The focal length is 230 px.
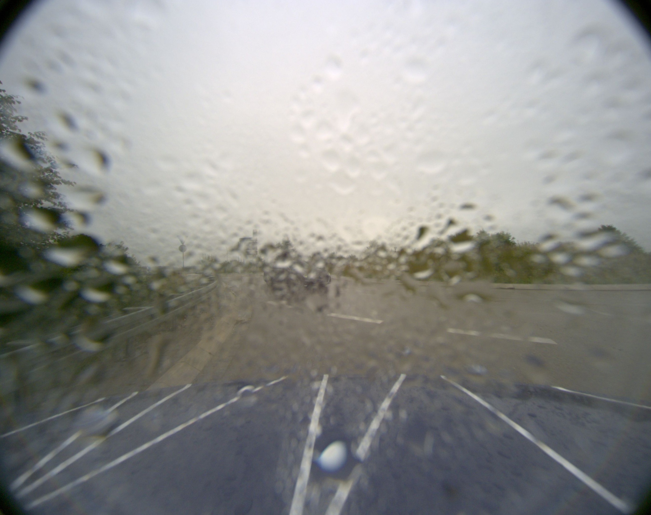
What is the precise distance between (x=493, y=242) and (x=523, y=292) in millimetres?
11480

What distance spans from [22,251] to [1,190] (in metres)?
1.46

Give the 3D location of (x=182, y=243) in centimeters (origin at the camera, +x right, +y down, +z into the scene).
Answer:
(-1185, -135, 1883)

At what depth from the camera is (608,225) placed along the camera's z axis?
31369mm

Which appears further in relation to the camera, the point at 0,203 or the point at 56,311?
the point at 56,311

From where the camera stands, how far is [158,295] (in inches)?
434

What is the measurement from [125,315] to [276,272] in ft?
20.7

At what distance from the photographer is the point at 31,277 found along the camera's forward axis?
6150 millimetres

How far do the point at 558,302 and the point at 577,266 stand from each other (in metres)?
7.56

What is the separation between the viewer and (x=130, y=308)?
26.8 feet

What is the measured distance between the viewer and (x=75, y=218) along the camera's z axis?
595 cm

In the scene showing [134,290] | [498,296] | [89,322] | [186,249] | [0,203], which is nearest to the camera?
[0,203]

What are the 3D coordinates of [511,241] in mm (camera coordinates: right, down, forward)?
(14577, -1499, 17994)

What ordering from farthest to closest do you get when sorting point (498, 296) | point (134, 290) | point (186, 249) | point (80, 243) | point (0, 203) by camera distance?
point (186, 249)
point (134, 290)
point (498, 296)
point (80, 243)
point (0, 203)

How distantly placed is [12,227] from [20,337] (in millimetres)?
2859

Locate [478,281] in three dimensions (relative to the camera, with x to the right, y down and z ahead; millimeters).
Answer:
(7486, 1045, 11285)

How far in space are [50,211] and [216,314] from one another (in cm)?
457

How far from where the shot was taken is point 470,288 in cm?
975

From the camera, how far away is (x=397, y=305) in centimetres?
747

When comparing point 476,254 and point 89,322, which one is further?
point 476,254

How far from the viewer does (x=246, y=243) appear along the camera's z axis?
27869 millimetres

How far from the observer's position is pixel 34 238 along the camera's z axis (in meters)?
5.13
